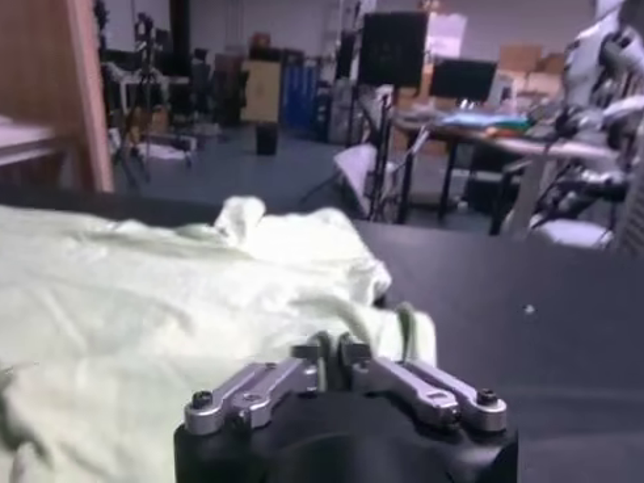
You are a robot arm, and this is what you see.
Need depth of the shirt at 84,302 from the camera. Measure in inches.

11.7 inches

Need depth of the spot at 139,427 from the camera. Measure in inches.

7.9 inches

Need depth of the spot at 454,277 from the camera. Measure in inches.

16.0 inches

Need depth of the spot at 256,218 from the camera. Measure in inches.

18.4 inches

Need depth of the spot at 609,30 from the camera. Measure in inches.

86.3 inches

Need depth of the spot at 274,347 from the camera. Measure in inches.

10.9 inches

